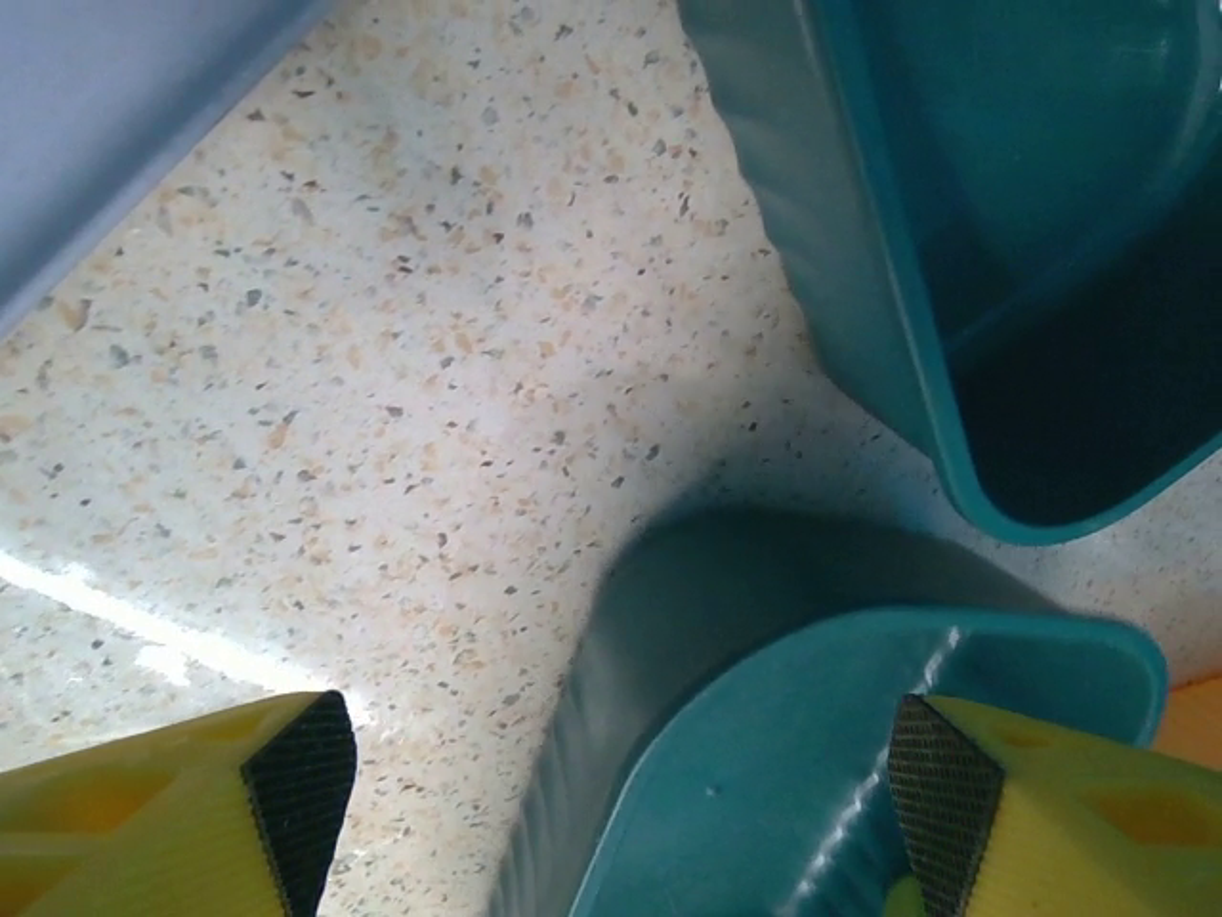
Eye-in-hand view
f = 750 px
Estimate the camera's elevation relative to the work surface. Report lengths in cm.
~15.3 cm

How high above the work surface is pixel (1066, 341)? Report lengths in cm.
~1.9 cm

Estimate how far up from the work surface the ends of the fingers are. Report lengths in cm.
~9.3 cm

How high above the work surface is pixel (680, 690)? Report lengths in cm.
~5.9 cm

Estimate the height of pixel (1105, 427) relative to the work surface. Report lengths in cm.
~4.6 cm

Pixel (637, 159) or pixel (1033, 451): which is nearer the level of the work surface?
pixel (637, 159)

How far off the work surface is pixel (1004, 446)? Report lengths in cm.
~3.4 cm

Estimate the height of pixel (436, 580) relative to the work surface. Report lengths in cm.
~0.0 cm

